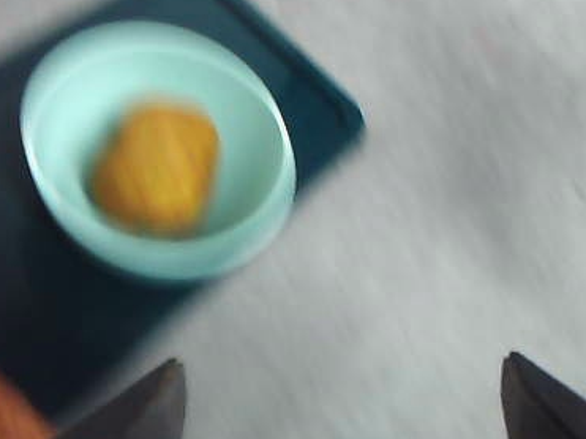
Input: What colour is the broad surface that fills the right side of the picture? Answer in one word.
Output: Grey
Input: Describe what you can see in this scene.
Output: A blurry view shows a pale teal bowl with an orange-yellow lump inside it, sitting on a dark teal, flat object that looks like a tray. The rest of the view is mostly a mottled light grey surface. Dark shapes that are probably the gripper's fingers show at the bottom edge, and part of something orange is in the bottom left corner.
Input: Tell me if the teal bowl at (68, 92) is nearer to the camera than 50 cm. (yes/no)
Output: Yes.
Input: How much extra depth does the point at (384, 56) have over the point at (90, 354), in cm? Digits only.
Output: 15.0
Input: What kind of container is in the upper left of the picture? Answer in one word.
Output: Bowl
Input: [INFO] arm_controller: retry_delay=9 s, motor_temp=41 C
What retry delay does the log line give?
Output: The log line gives a retry delay of 9 s.
